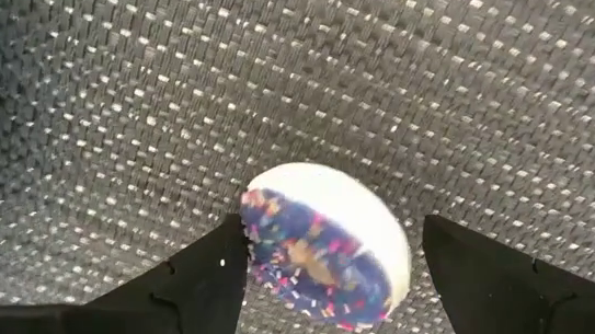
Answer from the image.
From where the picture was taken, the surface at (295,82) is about 10.0 cm away.
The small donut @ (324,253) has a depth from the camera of 8.9 cm.
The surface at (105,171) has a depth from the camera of 11.0 cm.
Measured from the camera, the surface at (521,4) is 9.2 cm away.
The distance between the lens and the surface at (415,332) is 12.3 cm.
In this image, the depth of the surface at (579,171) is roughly 10.5 cm.
